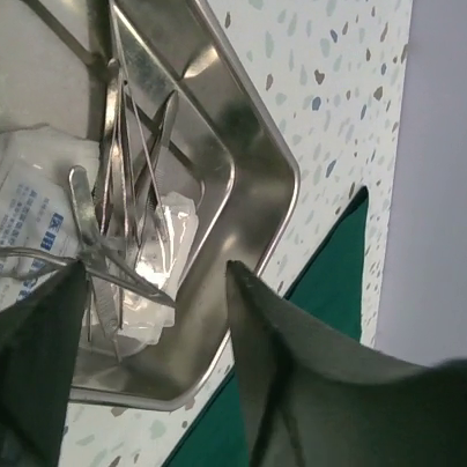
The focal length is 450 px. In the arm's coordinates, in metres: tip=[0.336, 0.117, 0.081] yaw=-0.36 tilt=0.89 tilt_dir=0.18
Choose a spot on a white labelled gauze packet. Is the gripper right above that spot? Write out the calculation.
White labelled gauze packet: pixel (44, 148)
Where the gripper would land: (59, 213)
Gap right in the picture ≈ 0.000 m
Gap up in the picture ≈ 0.026 m
Picture right, in the arm's axes = (cos(yaw), sin(yaw)) = (cos(-0.36), sin(-0.36)) = (0.936, -0.352)
Picture up, in the arm's axes = (-sin(yaw), cos(yaw)) = (0.352, 0.936)
Move = gap right × picture right + gap up × picture up = 0.000 × (0.936, -0.352) + 0.026 × (0.352, 0.936) = (0.009, 0.024) m
New position = tip + move = (0.336, 0.117) + (0.009, 0.024) = (0.345, 0.141) m
Length of the move = √(0.009² + 0.024²) = 0.026 m
Lined up (within 0.02 m)? 0.026 ≥ 0.02, so no
